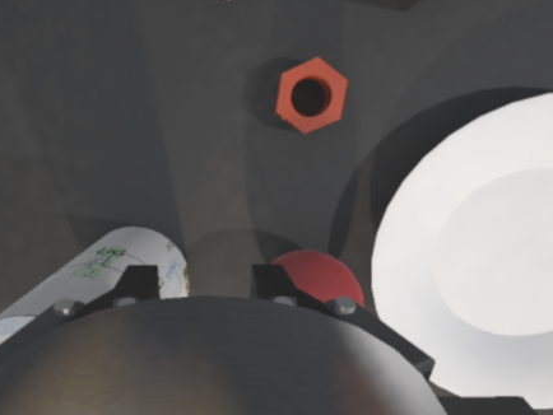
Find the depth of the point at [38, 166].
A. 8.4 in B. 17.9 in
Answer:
A
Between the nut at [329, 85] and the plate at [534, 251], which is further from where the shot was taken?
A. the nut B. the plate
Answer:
B
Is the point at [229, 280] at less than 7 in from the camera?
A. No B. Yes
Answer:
A
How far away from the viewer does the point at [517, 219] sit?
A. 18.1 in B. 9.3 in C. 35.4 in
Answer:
B
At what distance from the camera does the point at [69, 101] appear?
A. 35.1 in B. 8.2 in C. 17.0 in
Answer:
B
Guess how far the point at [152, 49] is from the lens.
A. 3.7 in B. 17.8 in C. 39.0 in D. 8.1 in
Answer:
D
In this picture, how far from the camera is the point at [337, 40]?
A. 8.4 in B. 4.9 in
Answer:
A
